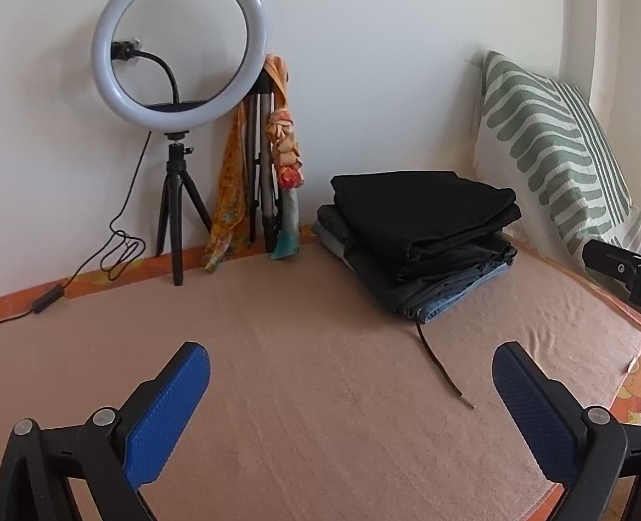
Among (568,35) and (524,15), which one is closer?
(524,15)

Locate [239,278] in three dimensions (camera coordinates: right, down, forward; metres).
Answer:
(-0.124, 0.027, 0.505)

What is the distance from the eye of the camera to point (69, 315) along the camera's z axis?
15.64 inches

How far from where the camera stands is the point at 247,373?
0.347 metres

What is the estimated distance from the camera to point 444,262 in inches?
15.57

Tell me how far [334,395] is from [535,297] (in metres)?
0.367

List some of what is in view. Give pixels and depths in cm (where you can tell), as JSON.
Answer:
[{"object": "peach blanket", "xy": [303, 403], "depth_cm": 31.6}, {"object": "cable", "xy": [49, 300]}, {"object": "tripod", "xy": [176, 183], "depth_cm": 46.0}]

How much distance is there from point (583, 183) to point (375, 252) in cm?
59.6

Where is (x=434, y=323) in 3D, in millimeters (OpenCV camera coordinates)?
(149, 84, 420)

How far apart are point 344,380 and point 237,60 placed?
487 mm

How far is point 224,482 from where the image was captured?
0.235 meters

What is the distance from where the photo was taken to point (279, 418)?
29.9 centimetres

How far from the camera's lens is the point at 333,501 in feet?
0.737

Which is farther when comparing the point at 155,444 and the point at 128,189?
the point at 128,189

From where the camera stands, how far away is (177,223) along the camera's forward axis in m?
0.470

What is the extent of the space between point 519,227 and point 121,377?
78.0cm

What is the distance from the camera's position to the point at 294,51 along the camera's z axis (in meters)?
0.497

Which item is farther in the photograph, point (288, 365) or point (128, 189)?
point (128, 189)
